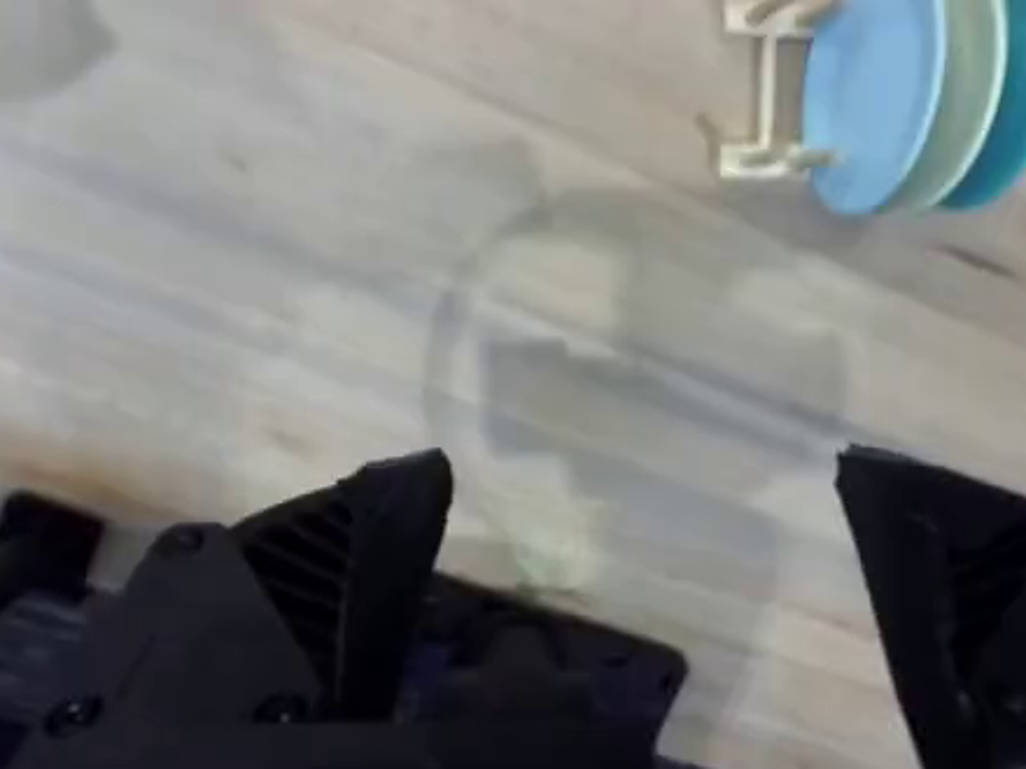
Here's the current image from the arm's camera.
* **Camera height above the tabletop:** 446 mm
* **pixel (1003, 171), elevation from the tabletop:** 98 mm
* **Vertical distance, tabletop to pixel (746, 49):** 0 mm
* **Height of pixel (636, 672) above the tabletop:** 17 mm
